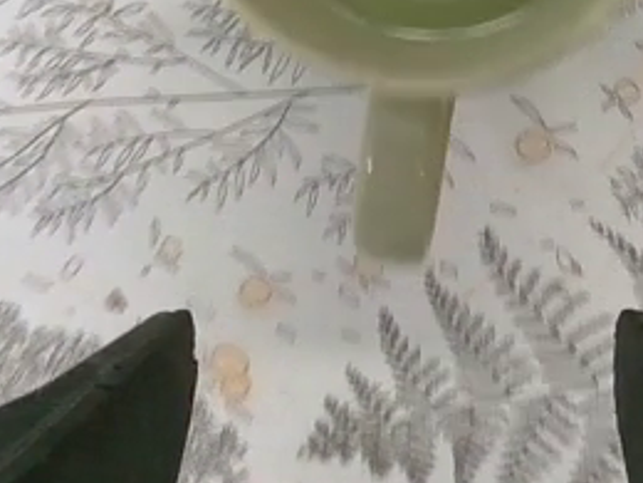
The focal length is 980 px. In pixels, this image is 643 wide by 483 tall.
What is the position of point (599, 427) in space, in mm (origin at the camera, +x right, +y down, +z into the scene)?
(80, 53, 274)

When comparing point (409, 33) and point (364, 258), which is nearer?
point (409, 33)

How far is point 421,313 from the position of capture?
27.2 centimetres

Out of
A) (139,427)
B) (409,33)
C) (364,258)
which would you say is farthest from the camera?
(364,258)

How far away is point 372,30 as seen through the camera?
17.5 centimetres

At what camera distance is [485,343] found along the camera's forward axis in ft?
0.890

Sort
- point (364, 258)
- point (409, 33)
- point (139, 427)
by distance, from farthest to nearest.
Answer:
point (364, 258) → point (409, 33) → point (139, 427)

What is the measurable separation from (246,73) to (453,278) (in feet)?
0.259

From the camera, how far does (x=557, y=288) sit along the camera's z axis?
262 millimetres

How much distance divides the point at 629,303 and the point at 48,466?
0.199 m

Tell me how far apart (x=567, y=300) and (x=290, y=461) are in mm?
97

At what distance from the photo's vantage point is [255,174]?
26.7 centimetres

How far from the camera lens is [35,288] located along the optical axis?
0.291 meters

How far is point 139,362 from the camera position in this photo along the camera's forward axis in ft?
0.401

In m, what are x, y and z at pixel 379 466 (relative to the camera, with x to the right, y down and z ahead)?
(0.018, 0.067, 0.291)

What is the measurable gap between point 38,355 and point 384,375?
0.104 m

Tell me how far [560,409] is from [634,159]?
7.6 centimetres

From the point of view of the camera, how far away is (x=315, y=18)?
171 millimetres

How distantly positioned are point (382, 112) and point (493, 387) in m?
0.125

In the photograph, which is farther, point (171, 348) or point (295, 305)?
point (295, 305)

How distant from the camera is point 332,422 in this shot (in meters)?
0.289

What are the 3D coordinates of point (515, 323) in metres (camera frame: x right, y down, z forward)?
(0.054, 0.023, 0.268)

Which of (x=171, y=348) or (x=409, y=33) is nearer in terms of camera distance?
(x=171, y=348)
